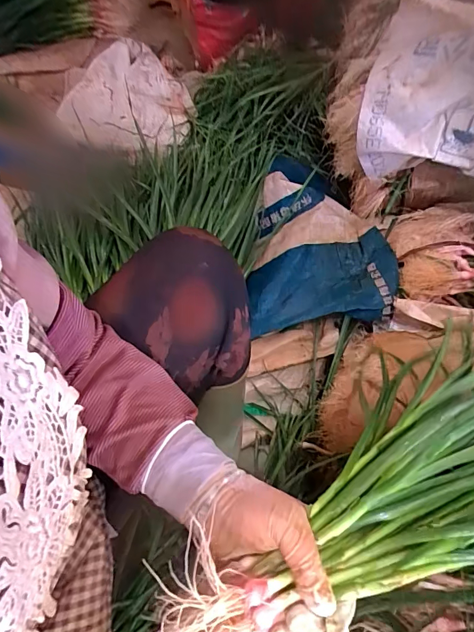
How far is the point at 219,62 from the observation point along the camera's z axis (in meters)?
1.220

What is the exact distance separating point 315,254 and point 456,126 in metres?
0.296

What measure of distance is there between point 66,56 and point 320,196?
131.9 centimetres

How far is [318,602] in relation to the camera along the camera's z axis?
24.1 cm

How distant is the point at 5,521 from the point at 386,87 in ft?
2.438

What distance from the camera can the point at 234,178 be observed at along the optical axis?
0.866 meters

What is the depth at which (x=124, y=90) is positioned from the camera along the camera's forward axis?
114.5 cm

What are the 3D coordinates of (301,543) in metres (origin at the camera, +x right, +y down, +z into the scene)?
(0.042, 0.149, 0.255)

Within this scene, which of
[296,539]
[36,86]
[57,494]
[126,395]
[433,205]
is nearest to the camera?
[57,494]

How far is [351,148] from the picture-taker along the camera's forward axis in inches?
29.71

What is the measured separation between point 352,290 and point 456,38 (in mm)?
406

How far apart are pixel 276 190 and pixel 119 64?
69.1cm

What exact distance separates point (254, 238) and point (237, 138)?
27.0cm

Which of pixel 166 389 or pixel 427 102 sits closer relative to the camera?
pixel 166 389

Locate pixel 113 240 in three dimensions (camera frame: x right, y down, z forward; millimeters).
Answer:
(-239, -147, 762)

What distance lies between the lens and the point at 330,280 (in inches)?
28.59

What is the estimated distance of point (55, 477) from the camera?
228mm

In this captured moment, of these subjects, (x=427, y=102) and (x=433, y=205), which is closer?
(x=427, y=102)

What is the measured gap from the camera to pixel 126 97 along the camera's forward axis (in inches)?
44.80

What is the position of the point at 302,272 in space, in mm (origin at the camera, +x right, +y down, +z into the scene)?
(122, -82, 729)

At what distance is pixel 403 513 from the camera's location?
28.1 centimetres

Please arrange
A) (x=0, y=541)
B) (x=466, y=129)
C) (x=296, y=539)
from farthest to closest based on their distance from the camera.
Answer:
(x=466, y=129)
(x=296, y=539)
(x=0, y=541)
